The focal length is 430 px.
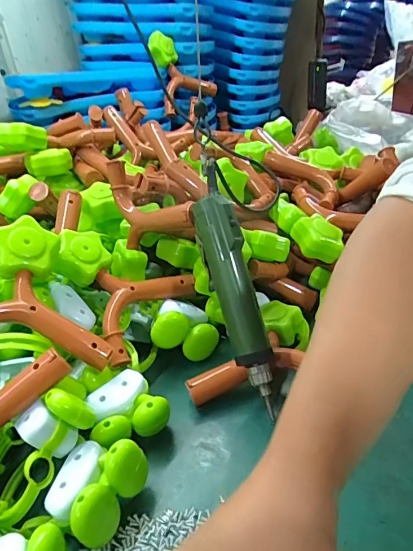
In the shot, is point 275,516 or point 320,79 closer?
point 275,516

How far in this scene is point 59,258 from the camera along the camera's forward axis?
481mm

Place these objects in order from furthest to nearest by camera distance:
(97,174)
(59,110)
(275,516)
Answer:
(59,110) > (97,174) > (275,516)

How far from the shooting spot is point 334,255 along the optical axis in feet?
1.826

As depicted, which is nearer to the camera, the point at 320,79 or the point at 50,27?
the point at 50,27

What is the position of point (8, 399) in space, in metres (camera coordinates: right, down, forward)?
(-0.171, 0.107, 0.368)

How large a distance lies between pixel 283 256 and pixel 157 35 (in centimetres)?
50.5

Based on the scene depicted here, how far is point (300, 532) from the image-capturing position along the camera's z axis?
183 millimetres

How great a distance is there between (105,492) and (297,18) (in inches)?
44.13

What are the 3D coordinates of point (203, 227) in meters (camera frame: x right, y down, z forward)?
(-0.003, -0.054, 0.479)

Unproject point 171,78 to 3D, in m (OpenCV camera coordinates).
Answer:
(-0.071, -0.402, 0.869)

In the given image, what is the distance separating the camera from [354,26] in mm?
1221

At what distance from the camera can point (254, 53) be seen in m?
0.866

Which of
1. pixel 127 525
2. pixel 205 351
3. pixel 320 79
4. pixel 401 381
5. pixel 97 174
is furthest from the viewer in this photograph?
pixel 320 79

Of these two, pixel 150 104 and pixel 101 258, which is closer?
pixel 101 258

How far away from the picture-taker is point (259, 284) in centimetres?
60.3

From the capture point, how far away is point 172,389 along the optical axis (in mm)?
517

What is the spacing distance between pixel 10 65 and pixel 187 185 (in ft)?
1.942

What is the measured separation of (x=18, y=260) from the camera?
43.5cm

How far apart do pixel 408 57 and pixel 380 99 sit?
4.38 inches

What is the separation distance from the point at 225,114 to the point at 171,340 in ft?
2.290

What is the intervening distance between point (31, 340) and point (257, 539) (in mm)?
308

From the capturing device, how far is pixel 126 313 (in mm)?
561
